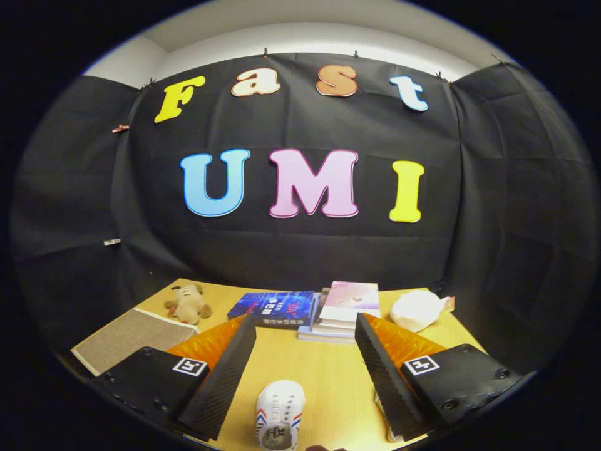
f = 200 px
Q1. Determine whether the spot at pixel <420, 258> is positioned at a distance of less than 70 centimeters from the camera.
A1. No

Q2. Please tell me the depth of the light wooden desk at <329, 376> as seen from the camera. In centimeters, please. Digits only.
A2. 33.8

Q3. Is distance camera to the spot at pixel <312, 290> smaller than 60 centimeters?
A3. No

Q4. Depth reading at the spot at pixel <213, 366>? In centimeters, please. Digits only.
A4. 6.8

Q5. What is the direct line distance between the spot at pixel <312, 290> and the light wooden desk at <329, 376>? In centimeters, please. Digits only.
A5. 54.5

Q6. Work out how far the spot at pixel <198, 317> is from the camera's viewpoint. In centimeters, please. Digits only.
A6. 57.2

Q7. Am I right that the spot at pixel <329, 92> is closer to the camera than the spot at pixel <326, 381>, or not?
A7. No

